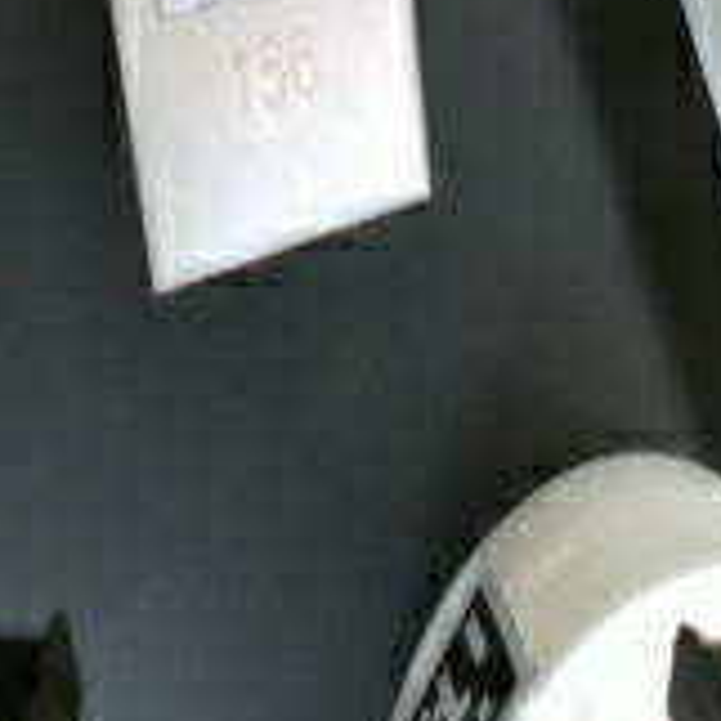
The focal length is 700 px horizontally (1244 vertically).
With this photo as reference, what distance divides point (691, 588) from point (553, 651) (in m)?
0.021

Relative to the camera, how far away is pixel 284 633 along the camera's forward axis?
0.131 meters

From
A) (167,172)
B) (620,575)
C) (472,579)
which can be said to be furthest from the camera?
(472,579)

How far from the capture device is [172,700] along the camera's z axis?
0.129 m

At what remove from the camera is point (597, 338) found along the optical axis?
5.20 inches

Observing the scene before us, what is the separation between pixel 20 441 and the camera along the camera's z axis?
4.71 inches

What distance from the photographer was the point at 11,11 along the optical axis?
0.111 m

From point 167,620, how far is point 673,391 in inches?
3.79

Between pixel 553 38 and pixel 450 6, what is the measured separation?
0.73 inches

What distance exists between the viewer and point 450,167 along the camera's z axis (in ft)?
0.408

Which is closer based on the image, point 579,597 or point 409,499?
point 579,597

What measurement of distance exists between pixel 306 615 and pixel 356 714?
15 millimetres

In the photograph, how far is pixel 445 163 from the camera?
12.4 cm

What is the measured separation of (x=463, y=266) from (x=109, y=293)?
0.203 ft

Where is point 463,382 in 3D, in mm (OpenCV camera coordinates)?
(19, 2, 130)

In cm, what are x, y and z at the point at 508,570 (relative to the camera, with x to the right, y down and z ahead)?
(2.5, 2.0, 12.4)

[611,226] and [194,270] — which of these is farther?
[611,226]

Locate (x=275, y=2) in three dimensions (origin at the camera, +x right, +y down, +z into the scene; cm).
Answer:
(-1.0, -2.4, 8.4)

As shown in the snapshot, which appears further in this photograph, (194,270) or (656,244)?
(656,244)

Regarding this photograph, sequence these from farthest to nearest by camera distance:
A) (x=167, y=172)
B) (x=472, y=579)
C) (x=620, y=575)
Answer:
(x=472, y=579) > (x=620, y=575) > (x=167, y=172)

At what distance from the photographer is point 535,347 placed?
5.14 inches

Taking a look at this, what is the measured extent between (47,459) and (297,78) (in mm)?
65

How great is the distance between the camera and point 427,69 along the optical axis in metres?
0.122
